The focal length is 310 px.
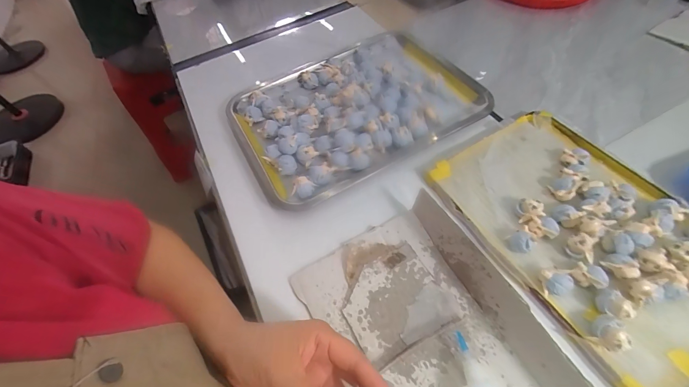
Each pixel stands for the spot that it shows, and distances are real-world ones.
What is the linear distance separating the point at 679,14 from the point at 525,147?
47.4cm

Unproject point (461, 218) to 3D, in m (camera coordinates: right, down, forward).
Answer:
(0.134, 0.029, 0.353)

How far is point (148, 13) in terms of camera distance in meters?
0.789

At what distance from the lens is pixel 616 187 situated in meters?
0.352

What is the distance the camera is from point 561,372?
0.246 meters

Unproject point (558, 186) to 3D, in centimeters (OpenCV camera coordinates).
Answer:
(25.2, -0.8, 36.2)

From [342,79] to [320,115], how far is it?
95 mm

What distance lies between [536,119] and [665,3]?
41.9 cm

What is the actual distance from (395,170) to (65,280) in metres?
0.337

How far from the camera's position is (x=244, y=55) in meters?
1.249

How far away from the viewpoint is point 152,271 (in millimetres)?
296

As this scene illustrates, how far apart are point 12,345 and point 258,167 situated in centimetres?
29.6

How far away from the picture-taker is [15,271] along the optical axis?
0.173m

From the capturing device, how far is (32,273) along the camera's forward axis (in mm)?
181

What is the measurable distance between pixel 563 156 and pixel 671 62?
0.302m

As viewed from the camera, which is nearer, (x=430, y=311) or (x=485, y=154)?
(x=430, y=311)

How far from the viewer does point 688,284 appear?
292mm

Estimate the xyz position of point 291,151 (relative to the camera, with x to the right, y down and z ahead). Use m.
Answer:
(-0.071, -0.058, 0.416)

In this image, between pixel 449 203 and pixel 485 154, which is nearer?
pixel 449 203

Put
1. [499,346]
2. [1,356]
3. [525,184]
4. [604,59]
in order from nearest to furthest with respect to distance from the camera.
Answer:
[1,356] → [499,346] → [525,184] → [604,59]

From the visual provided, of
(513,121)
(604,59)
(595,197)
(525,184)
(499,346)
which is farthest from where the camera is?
(604,59)

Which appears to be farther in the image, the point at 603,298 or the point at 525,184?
the point at 525,184

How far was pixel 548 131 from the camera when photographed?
0.424 meters
